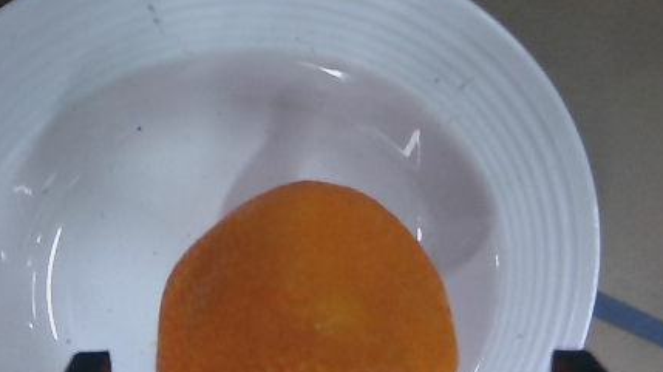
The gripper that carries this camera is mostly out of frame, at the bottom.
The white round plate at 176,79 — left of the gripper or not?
yes
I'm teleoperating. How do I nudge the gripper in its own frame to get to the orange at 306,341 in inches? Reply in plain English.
The arm brings its fingertips to the orange at 306,341 by translating the gripper 0.1 inches to the left, 0.2 inches up and 0.2 inches forward.
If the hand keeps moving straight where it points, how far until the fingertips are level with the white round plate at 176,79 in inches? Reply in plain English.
In the gripper's forward direction, the gap from the tips to the white round plate at 176,79 measures 1.5 inches.
